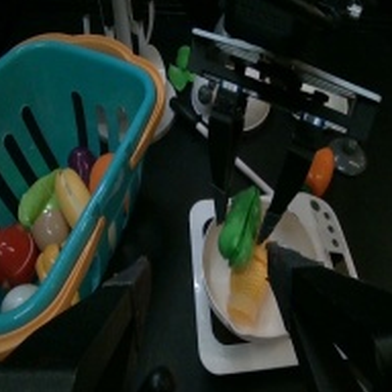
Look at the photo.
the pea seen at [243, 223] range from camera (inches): 11.4
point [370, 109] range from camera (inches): 7.4
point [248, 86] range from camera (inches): 8.6
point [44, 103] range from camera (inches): 16.0
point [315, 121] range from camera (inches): 8.0
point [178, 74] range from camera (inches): 20.9
